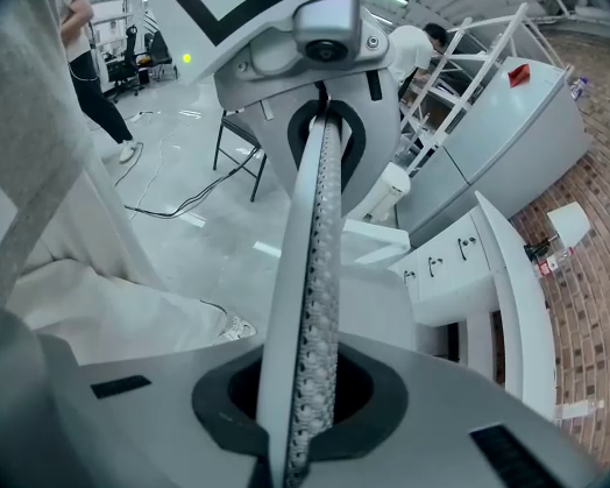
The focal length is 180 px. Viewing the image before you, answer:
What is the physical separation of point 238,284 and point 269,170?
89.6 centimetres

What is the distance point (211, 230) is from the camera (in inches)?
36.96

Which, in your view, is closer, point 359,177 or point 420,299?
point 359,177

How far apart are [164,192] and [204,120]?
1041 millimetres

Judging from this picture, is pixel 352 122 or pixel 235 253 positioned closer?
pixel 352 122

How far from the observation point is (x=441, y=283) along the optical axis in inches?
26.36

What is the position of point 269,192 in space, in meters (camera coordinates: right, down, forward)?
(-0.248, -0.358, 1.182)

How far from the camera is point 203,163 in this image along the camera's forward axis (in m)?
1.150

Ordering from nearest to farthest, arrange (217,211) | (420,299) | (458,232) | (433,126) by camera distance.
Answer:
(458,232), (420,299), (217,211), (433,126)

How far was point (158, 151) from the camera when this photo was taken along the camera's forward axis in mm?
1095

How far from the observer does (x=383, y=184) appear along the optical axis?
1.055 meters

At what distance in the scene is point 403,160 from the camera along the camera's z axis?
4.851 ft

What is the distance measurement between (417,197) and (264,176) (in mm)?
1192

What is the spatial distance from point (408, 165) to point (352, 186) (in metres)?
1.780

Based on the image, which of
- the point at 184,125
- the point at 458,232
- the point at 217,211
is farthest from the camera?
the point at 184,125

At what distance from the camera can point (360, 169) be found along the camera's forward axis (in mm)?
104

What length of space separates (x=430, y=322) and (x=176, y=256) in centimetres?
158.3

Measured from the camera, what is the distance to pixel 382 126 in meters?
0.082

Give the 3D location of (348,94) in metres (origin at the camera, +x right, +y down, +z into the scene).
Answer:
(0.023, -0.079, 0.075)

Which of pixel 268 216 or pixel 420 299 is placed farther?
pixel 268 216

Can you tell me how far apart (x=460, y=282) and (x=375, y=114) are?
81.2cm

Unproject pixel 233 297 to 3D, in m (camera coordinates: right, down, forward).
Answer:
(-0.352, 0.264, 0.809)

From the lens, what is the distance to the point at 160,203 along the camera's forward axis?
91.5 centimetres
